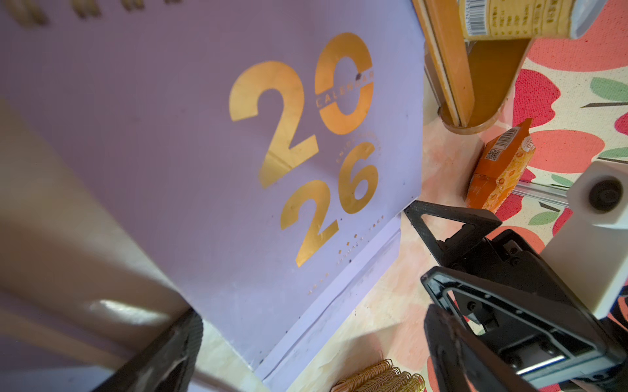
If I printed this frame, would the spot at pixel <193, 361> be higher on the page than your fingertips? no
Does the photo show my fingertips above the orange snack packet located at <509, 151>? no
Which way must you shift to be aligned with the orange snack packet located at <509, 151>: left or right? right
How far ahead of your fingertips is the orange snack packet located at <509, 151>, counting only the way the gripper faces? 21.5 centimeters
